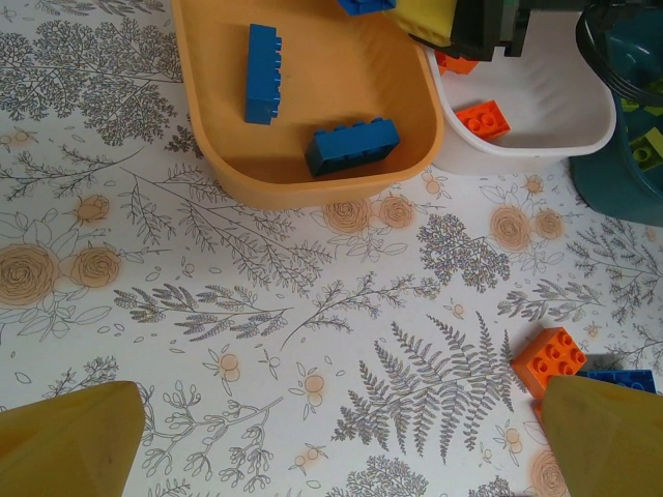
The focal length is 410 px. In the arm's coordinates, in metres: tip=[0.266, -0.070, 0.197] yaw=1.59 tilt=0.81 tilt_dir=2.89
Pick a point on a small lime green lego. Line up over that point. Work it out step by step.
Small lime green lego: pixel (647, 147)
Spot straight below the gripper: (265, 387)
Gap right in the picture ~ 0.347 m
Gap up in the picture ~ 0.211 m
Picture right, in the arm's axes = (cos(yaw), sin(yaw)) = (cos(1.59), sin(1.59)) = (-0.019, 1.000)
Picture up, in the arm's axes = (-sin(yaw), cos(yaw)) = (-1.000, -0.019)
Move = gap right * picture right + gap up * picture up = 0.347 * (-0.019, 1.000) + 0.211 * (-1.000, -0.019) = (-0.218, 0.343) m
Target = tip + move = (0.266, -0.070) + (-0.218, 0.343) = (0.048, 0.273) m
Distance to move = sqrt((-0.218)**2 + 0.343**2) = 0.406 m
Already lined up (within 0.02 m)? 0.406 >= 0.02, so no
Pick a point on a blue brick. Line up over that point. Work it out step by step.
Blue brick: pixel (263, 75)
Spot straight below the gripper: (265, 387)
Gap right in the picture ~ -0.015 m
Gap up in the picture ~ 0.209 m
Picture right, in the arm's axes = (cos(yaw), sin(yaw)) = (cos(1.59), sin(1.59)) = (-0.019, 1.000)
Picture up, in the arm's axes = (-sin(yaw), cos(yaw)) = (-1.000, -0.019)
Move = gap right * picture right + gap up * picture up = -0.015 * (-0.019, 1.000) + 0.209 * (-1.000, -0.019) = (-0.209, -0.019) m
Target = tip + move = (0.266, -0.070) + (-0.209, -0.019) = (0.057, -0.089) m
Distance to move = sqrt((-0.209)**2 + (-0.019)**2) = 0.210 m
Already lined up (within 0.02 m)? 0.210 >= 0.02, so no
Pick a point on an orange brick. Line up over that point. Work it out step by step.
Orange brick: pixel (553, 354)
Spot straight below the gripper: (265, 387)
Gap right in the picture ~ 0.213 m
Gap up in the picture ~ 0.021 m
Picture right, in the arm's axes = (cos(yaw), sin(yaw)) = (cos(1.59), sin(1.59)) = (-0.019, 1.000)
Picture up, in the arm's axes = (-sin(yaw), cos(yaw)) = (-1.000, -0.019)
Move = gap right * picture right + gap up * picture up = 0.213 * (-0.019, 1.000) + 0.021 * (-1.000, -0.019) = (-0.025, 0.213) m
Target = tip + move = (0.266, -0.070) + (-0.025, 0.213) = (0.241, 0.143) m
Distance to move = sqrt((-0.025)**2 + 0.213**2) = 0.214 m
Already lined up (within 0.02 m)? 0.214 >= 0.02, so no
